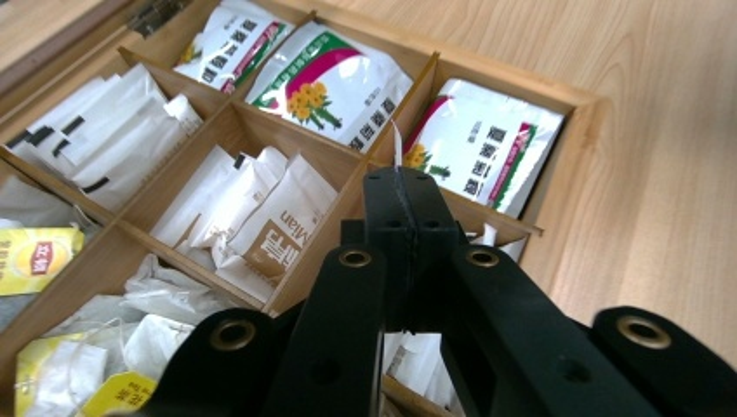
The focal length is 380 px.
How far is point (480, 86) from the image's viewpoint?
0.593 feet

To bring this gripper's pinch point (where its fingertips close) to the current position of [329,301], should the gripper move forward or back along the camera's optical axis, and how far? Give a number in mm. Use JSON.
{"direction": "back", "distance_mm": 42}

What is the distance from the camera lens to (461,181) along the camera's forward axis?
168mm

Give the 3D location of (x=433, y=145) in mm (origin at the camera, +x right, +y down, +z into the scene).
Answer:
(30, -30, 176)

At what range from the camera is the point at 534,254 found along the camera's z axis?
13.2 centimetres

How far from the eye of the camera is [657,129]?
0.26 metres

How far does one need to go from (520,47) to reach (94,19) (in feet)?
0.91

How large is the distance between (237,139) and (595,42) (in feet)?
0.94

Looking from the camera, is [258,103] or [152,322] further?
[258,103]

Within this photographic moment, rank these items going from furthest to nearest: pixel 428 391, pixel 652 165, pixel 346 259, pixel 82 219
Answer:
pixel 652 165
pixel 82 219
pixel 428 391
pixel 346 259

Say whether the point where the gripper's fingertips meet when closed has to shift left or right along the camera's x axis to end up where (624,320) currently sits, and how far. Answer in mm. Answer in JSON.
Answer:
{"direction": "right", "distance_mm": 35}

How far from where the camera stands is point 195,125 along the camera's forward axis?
0.18 metres

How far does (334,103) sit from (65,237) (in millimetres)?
128

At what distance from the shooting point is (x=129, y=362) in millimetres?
125

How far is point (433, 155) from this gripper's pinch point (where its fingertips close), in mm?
74

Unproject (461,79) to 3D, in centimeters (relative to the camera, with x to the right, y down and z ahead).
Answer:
(4.5, -6.3, 18.3)

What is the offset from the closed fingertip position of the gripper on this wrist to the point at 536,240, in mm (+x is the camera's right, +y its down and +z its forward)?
(55, 16, 26)

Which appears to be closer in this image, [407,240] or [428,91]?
[407,240]

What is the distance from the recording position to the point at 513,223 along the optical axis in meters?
0.14

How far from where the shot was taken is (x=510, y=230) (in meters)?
0.14

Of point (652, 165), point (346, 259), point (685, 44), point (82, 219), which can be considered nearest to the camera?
point (346, 259)

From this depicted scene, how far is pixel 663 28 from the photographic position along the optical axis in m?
0.31

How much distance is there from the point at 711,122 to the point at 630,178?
8.4 cm

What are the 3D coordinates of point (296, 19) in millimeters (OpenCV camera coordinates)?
(-39, -102, 203)

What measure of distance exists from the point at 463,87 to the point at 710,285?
173mm
